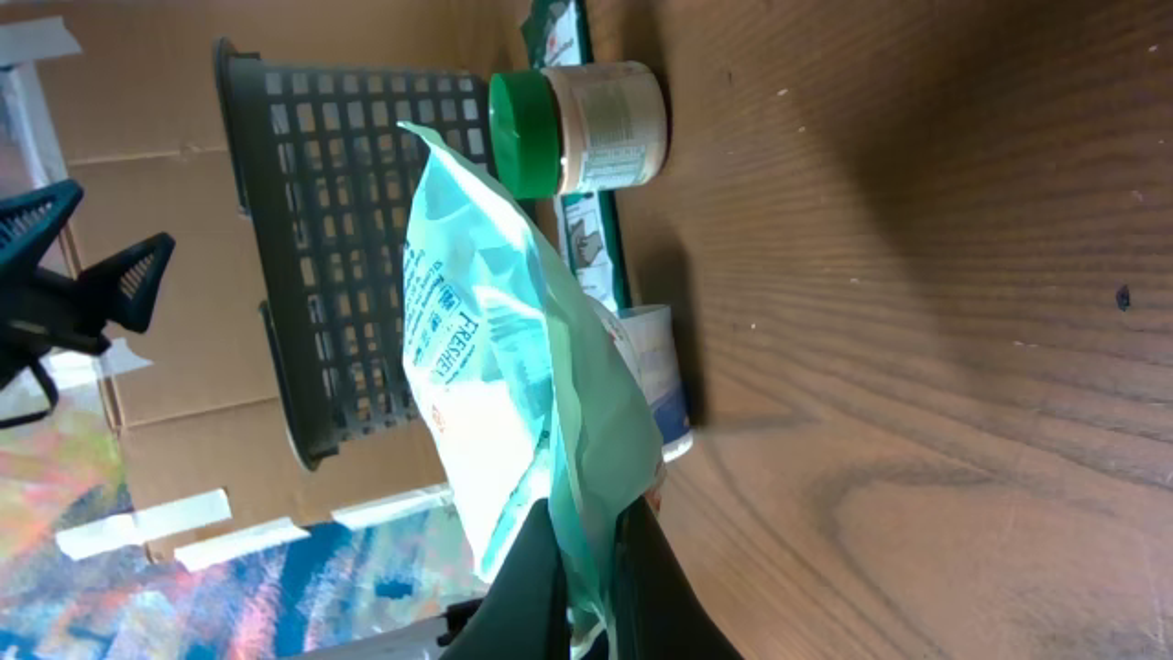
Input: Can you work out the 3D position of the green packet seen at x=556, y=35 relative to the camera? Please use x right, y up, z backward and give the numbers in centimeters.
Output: (-1.8, 21.0, -42.7)
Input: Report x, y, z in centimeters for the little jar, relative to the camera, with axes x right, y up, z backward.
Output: (-0.2, 10.3, -29.1)
